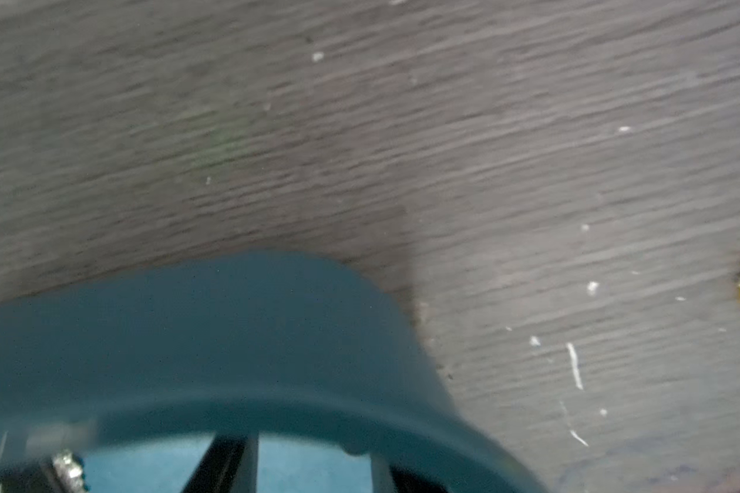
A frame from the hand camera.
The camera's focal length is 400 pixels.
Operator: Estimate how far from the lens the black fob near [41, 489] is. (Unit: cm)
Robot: 11.9
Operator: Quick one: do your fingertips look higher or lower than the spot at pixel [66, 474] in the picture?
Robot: higher
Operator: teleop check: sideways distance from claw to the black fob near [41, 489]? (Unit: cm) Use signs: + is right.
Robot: -8.7
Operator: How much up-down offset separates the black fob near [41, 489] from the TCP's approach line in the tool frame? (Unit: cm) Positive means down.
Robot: 3.8
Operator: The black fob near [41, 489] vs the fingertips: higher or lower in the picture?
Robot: lower
